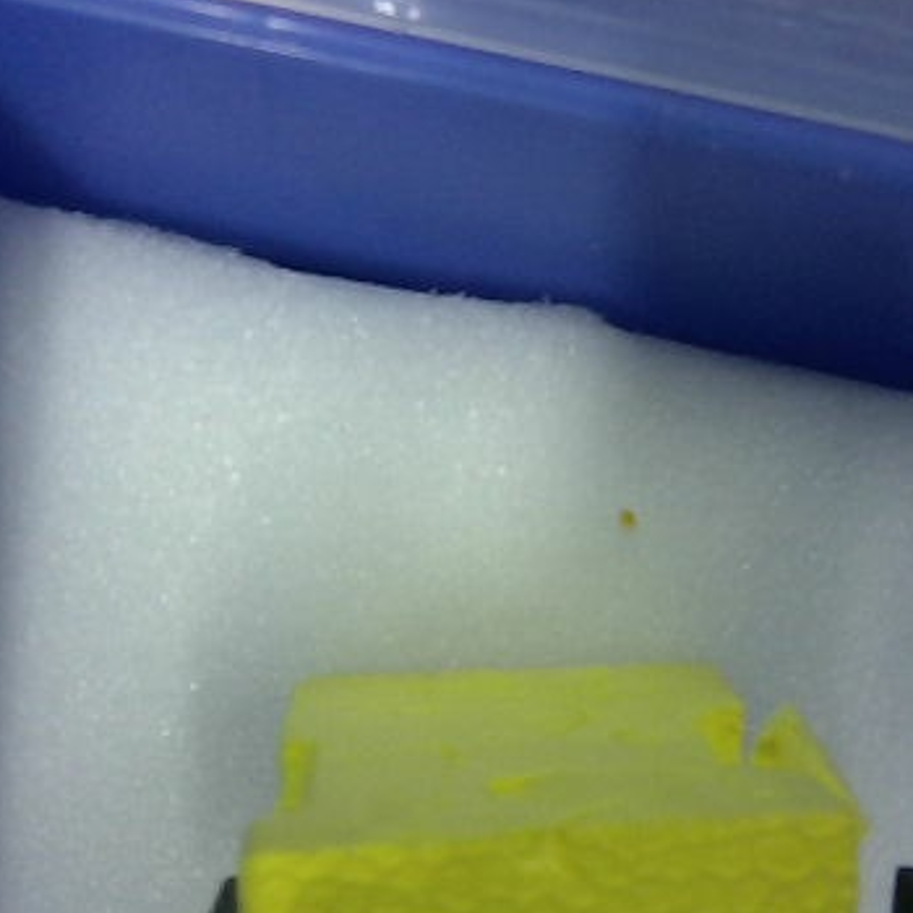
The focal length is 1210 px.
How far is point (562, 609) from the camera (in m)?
0.179
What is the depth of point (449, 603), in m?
0.177
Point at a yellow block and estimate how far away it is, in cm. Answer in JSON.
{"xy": [530, 890], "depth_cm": 11.6}
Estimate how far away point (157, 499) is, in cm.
17.3
